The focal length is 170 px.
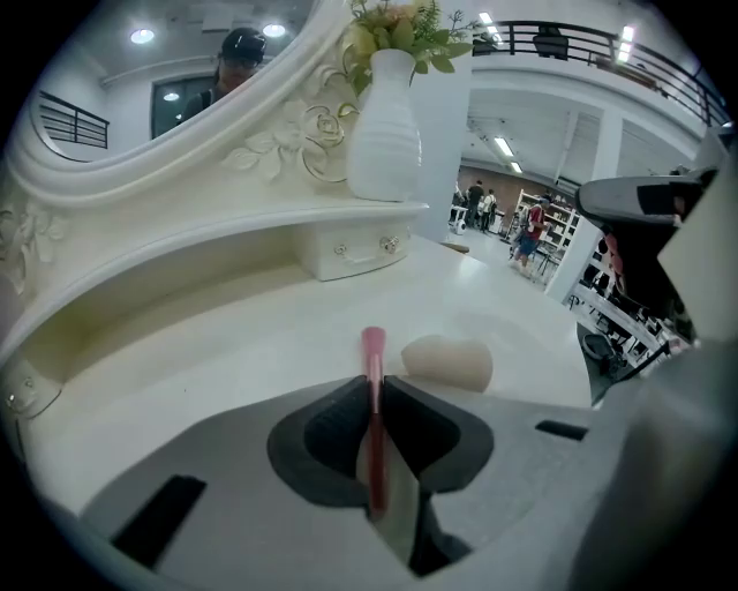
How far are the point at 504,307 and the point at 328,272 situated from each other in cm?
22.5

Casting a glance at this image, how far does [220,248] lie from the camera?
0.589ft

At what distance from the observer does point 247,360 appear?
0.363ft

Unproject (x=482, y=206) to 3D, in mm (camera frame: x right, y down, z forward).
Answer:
(3027, -2351, 4015)

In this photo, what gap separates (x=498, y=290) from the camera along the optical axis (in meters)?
0.226

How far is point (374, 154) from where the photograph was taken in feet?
0.559

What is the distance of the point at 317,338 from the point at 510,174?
19.053 ft

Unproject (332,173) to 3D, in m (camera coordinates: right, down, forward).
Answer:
(-0.060, -0.182, 0.235)

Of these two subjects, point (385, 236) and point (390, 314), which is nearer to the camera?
point (390, 314)

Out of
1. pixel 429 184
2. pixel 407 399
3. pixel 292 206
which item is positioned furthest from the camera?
pixel 429 184

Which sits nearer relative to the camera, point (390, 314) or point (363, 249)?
point (390, 314)

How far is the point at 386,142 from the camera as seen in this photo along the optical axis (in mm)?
165

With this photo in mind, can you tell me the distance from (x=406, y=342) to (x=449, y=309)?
0.072 m

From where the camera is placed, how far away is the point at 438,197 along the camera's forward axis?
20.45 inches

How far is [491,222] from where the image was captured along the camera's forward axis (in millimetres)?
4118

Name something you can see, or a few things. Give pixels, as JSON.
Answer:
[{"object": "rounded matte beige sponge", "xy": [446, 363]}]

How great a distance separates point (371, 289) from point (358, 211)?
8.6 centimetres

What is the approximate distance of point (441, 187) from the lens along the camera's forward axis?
50.0 cm
